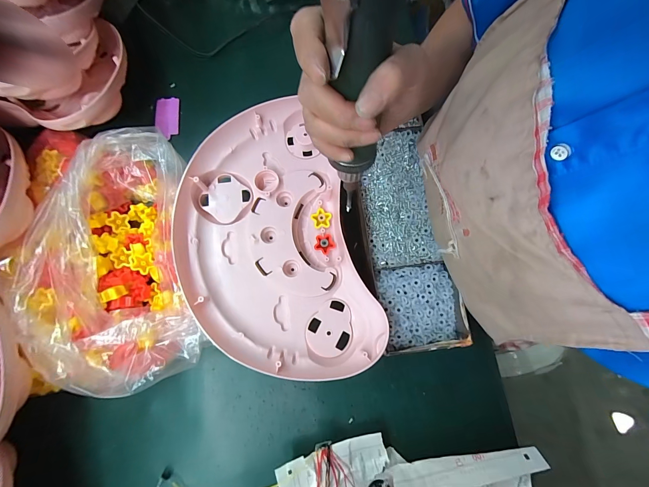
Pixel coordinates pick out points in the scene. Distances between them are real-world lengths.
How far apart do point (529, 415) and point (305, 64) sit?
138.1 centimetres

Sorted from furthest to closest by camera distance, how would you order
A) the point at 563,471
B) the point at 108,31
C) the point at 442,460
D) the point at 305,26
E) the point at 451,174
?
the point at 563,471, the point at 108,31, the point at 442,460, the point at 451,174, the point at 305,26

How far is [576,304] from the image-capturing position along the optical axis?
189 millimetres

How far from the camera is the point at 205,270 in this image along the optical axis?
353 mm

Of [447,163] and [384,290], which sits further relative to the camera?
[384,290]

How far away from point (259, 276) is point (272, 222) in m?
0.068

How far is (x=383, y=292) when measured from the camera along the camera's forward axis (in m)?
0.353

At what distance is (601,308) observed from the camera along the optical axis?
180 mm

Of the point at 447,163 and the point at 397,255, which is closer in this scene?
the point at 447,163

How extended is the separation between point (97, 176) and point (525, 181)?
0.464 m

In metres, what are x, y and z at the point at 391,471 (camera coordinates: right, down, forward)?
(0.076, 0.262, 0.338)

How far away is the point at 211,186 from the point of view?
15.02 inches

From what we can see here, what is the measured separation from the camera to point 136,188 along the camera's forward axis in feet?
1.287

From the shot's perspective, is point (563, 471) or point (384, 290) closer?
point (384, 290)

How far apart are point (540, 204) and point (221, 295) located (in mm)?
317

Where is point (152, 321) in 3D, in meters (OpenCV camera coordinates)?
(-0.189, 0.086, 0.326)

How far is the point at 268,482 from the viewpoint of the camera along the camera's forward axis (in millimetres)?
341

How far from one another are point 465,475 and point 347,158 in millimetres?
351

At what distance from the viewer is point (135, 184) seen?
398 millimetres

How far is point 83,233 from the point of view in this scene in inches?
13.15

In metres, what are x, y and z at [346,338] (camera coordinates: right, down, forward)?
(0.026, 0.112, 0.346)

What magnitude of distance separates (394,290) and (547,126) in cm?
22.2

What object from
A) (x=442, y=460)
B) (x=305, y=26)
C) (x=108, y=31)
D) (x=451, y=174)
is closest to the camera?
(x=305, y=26)
